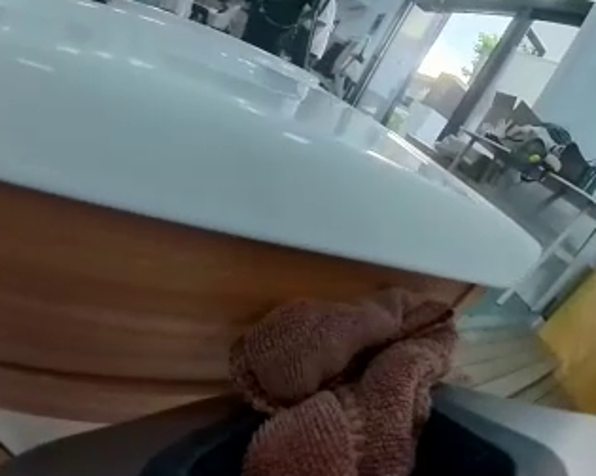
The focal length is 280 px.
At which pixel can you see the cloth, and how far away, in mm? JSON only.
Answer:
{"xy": [316, 475], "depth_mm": 58}

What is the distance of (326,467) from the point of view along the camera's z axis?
0.06 m

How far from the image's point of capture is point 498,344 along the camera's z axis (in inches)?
44.53

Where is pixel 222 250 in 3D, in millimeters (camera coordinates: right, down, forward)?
(-18, 3, 67)

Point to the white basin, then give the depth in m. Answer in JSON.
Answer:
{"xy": [114, 123], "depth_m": 0.043}

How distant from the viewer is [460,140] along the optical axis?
6.448 ft

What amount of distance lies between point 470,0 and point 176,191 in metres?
4.63

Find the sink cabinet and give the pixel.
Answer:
(21,286)

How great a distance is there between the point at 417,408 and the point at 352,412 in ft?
0.06

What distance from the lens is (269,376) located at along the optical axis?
7.6 centimetres

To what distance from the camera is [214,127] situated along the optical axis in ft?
0.16

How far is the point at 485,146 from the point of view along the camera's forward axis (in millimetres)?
1778

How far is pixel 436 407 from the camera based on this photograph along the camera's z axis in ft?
0.21

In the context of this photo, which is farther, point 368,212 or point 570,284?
point 570,284

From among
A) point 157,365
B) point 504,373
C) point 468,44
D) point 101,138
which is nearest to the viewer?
point 101,138

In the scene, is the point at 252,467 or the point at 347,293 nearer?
the point at 252,467

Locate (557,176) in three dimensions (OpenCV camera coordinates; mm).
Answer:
(1359, -346, 1134)

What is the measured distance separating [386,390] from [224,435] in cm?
4.5

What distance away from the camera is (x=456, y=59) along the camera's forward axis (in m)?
2.81
